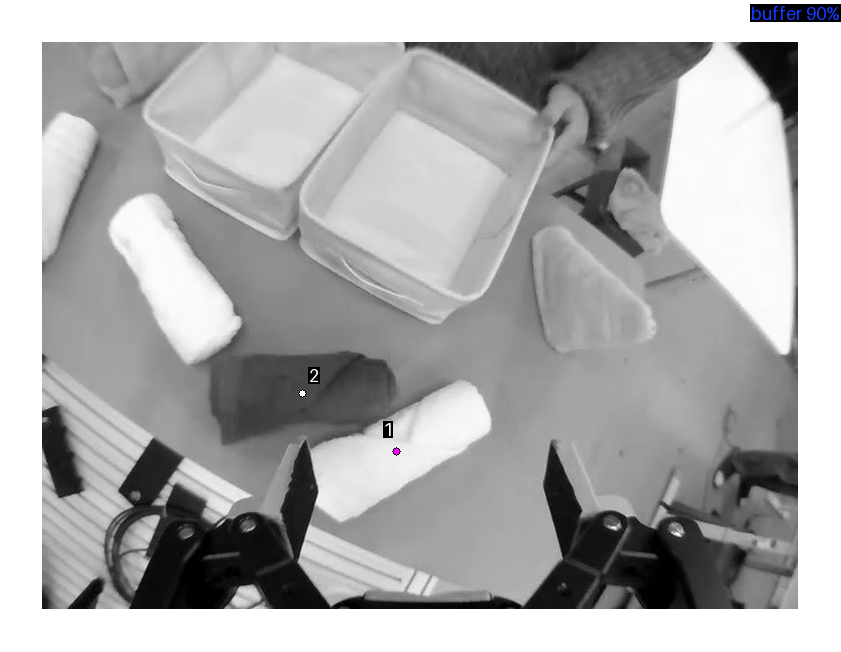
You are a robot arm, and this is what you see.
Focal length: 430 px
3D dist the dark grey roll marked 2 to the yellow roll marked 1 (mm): 120
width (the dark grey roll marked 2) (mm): 76
